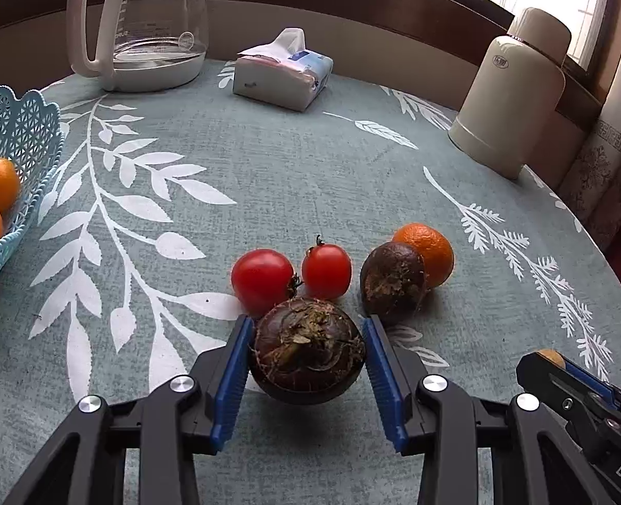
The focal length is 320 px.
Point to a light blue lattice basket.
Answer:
(15, 127)

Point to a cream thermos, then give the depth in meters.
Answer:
[513, 92], 0.307 meters

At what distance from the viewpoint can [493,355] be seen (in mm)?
161

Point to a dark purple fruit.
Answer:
(306, 357)

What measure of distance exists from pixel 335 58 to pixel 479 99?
0.949 feet

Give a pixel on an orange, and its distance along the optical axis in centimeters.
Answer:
(428, 253), 16.6 centimeters

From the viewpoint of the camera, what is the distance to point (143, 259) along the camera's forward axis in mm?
154

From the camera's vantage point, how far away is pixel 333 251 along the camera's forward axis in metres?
0.158

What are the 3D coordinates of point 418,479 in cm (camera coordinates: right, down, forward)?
(4.7, 9.9, 10.6)

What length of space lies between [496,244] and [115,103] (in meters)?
0.397

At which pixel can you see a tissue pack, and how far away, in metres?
[281, 74], 0.307 metres

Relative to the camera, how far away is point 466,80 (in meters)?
0.557

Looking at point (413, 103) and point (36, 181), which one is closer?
point (36, 181)

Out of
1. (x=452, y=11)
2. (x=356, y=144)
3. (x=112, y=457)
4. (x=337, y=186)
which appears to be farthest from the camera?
(x=452, y=11)

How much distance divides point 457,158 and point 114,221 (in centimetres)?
35.8

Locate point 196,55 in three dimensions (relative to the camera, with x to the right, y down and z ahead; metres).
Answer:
(-0.143, -0.247, 0.326)

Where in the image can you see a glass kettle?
(144, 19)

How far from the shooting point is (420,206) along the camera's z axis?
0.820 feet

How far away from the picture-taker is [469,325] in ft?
0.570

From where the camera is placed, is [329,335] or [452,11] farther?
[452,11]

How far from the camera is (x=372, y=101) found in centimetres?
42.0

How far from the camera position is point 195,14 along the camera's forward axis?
0.960ft

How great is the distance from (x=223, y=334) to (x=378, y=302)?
0.243 feet
